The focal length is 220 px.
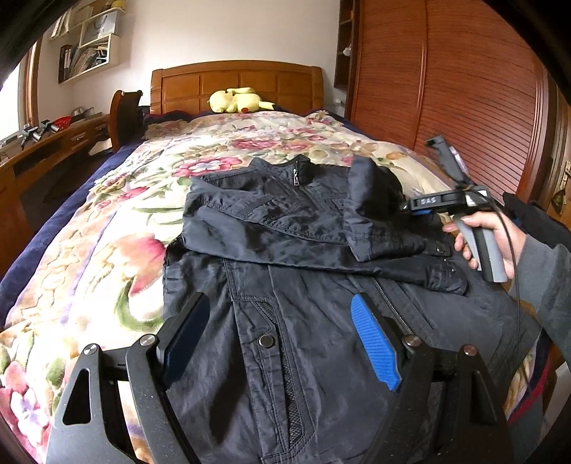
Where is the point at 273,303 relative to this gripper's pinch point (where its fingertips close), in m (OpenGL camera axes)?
(-0.007, -0.034, -0.102)

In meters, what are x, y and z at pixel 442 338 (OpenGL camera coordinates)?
(0.180, -0.109, -0.177)

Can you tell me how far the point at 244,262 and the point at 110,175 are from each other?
67.5 centimetres

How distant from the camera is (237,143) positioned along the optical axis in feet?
2.861

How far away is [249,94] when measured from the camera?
1337 mm

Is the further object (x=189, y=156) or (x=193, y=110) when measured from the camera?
(x=193, y=110)

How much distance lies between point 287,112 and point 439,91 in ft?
3.386

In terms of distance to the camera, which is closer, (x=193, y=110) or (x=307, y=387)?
(x=307, y=387)

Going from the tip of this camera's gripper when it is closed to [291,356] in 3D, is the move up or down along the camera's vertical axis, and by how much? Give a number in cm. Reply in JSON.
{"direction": "down", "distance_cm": 7.2}

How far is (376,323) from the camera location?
0.087m

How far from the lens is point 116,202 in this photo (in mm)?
438

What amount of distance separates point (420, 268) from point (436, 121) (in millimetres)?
974

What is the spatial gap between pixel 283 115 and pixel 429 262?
4.492 ft

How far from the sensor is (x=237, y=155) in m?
0.717

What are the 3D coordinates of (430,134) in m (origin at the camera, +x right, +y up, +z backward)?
(0.762, 0.535, -0.824)

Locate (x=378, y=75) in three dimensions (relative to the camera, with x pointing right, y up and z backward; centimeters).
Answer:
(64.9, 108.9, -104.5)

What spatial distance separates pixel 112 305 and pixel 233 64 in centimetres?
184.3

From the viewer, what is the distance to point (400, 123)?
3.309 ft

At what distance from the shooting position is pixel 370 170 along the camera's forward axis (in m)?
0.283

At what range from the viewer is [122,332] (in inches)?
7.58

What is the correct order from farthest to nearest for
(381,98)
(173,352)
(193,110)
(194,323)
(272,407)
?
(193,110) → (381,98) → (272,407) → (194,323) → (173,352)

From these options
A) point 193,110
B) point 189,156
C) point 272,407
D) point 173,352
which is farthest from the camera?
point 193,110

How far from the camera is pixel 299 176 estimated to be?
0.514 meters

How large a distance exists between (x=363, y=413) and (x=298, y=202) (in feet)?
1.221

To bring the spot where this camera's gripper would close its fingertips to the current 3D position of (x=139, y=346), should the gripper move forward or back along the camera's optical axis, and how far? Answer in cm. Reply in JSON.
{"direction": "back", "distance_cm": 6.3}

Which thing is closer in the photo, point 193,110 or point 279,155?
point 279,155

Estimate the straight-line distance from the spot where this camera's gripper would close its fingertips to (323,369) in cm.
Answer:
9.4
